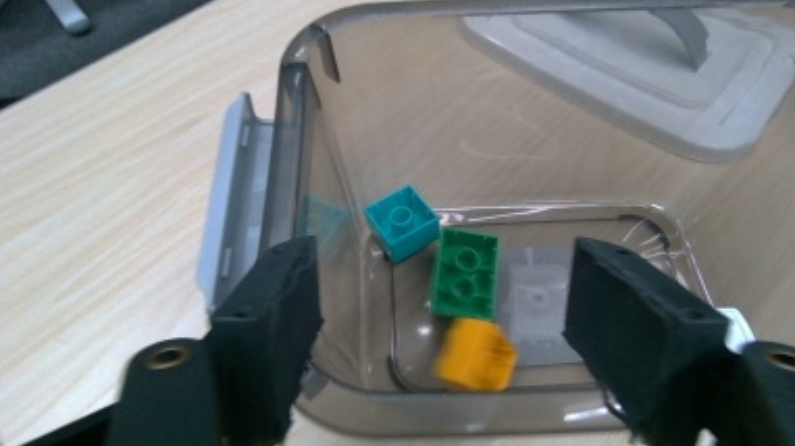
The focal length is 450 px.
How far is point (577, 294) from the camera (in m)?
0.097
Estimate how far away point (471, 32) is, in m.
0.191
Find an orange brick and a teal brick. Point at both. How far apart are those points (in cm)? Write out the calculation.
Orange brick: at (475, 353), depth: about 22.3 cm
Teal brick: at (402, 221), depth: about 25.8 cm
Difference across the image: about 7.6 cm
Depth difference = 25.8 - 22.3 = 3.5 cm
Straight-line distance = sqrt(difference across the image^2 + depth difference^2) = sqrt(7.6^2 + 3.5^2) = 8.4 cm
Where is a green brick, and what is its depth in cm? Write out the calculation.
Pixel: (467, 271)
Opposite edges: (462, 316), (466, 233)
Span in the image = sqrt((466 - 462)^2 + (316 - 233)^2) = 83 px
Actual span: about 4.6 cm
Distance from the camera = focal length * actual span / span in the image = 450 * 4.6 / 83 = 24.9 cm
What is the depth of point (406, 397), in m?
0.111
